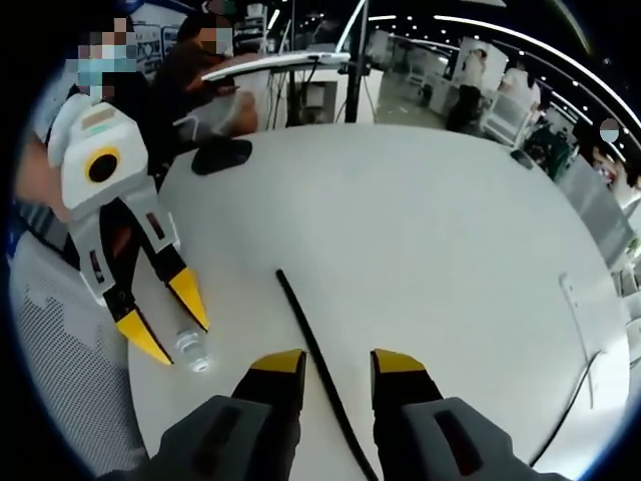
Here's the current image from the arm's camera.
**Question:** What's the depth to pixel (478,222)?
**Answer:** 24.2 centimeters.

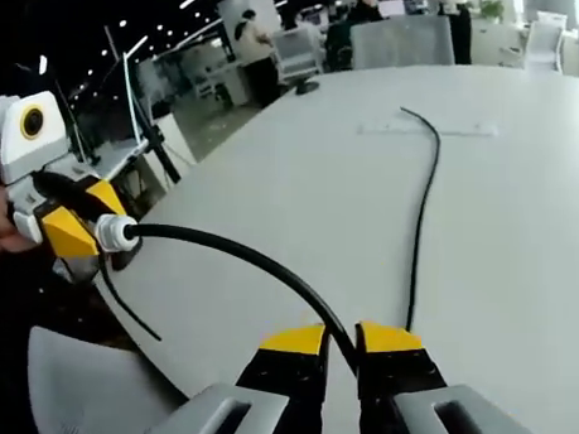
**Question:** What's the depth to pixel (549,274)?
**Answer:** 18.5 centimeters.

